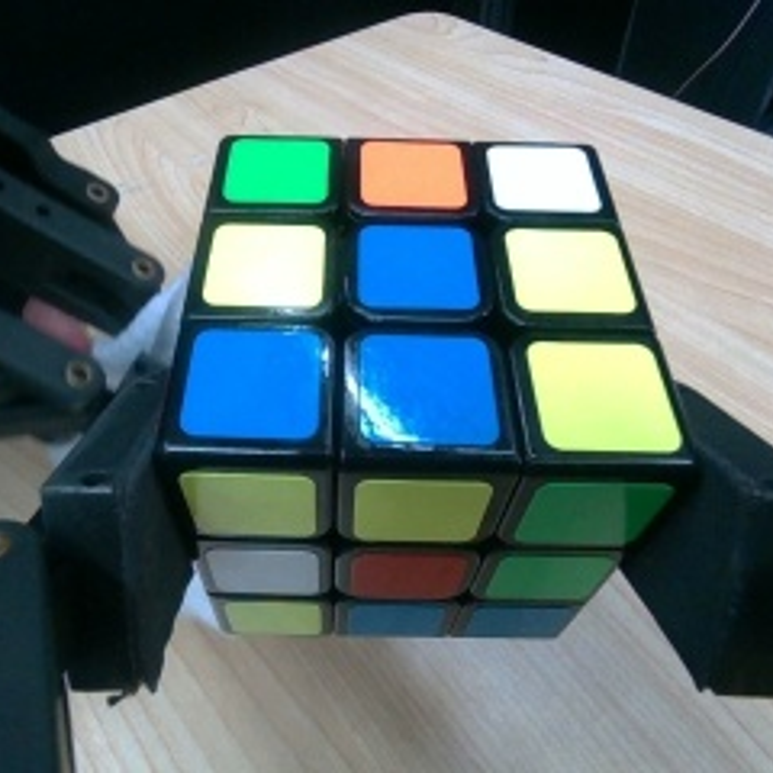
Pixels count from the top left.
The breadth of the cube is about 2 inches.
